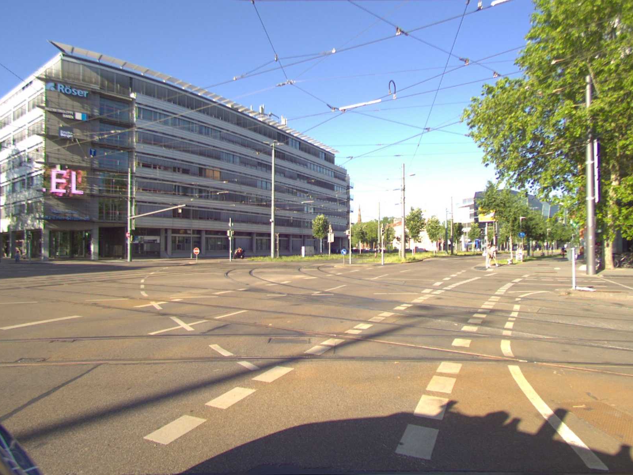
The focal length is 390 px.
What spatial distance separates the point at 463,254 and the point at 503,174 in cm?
3580

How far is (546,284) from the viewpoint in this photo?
1442cm

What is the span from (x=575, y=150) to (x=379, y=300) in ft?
79.4

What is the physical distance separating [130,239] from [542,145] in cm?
4579

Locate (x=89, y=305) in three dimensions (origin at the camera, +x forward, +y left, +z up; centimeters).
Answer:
(997, 577, -169)

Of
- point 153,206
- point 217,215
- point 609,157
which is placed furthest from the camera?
point 217,215

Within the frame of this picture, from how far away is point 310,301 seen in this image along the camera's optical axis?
35.5ft

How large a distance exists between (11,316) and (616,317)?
40.8 ft

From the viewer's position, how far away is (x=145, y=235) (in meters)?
56.0

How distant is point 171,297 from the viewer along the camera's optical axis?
1169 centimetres

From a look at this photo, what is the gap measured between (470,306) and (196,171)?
5686 cm

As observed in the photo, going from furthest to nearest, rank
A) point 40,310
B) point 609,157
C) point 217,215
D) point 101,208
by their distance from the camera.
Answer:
1. point 217,215
2. point 101,208
3. point 609,157
4. point 40,310

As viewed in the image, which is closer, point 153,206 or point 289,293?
point 289,293

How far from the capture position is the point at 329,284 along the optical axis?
1526cm

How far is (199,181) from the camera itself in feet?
200

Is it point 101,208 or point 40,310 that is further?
point 101,208

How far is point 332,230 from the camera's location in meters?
54.8

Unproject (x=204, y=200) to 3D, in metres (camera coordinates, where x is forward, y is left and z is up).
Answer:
(61.52, 17.57, 5.65)

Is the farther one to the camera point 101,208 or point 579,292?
point 101,208

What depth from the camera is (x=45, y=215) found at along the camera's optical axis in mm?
47184

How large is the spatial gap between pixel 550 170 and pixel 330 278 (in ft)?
59.0

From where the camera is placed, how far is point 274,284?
1552cm

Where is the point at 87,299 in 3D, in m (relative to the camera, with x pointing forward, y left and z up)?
(11.32, 6.61, -1.75)
